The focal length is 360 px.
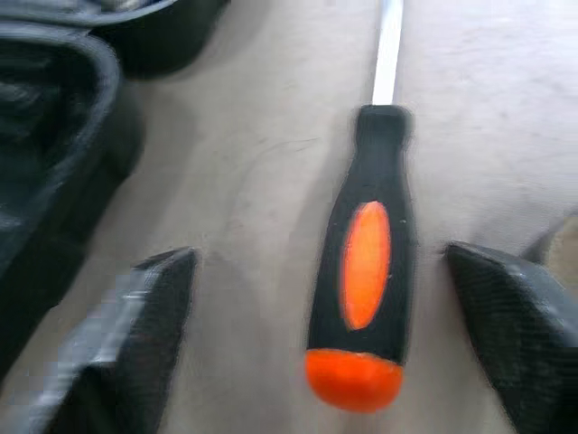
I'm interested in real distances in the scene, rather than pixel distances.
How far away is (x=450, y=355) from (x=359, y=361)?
0.084 feet

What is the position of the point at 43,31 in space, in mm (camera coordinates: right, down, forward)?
(-76, -58, 110)

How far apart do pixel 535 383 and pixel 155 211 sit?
10.6 cm

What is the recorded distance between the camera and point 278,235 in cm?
10.8

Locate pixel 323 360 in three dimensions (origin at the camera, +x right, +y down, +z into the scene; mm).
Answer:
(9, 33, 81)

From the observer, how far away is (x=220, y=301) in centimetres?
10.2

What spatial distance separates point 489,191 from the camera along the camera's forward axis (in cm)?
10.7

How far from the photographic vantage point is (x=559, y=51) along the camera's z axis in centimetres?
12.4

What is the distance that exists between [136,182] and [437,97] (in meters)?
0.11

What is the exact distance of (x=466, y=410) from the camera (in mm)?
81

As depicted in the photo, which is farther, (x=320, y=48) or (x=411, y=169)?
(x=320, y=48)

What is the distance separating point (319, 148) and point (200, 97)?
0.05 metres

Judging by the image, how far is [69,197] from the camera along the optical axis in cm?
8.8

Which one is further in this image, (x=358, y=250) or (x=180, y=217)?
(x=180, y=217)

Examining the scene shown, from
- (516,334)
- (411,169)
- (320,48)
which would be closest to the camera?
(516,334)

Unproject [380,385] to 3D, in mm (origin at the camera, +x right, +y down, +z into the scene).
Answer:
(21, 37, 77)

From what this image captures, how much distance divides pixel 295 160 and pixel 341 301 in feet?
0.17

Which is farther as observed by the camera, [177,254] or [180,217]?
[180,217]

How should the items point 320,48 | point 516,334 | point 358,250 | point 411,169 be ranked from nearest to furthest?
point 516,334
point 358,250
point 411,169
point 320,48

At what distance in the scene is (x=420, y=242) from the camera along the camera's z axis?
10.2 cm

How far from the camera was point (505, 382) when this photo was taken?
0.234 ft

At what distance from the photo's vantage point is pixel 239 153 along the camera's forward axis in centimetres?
12.2
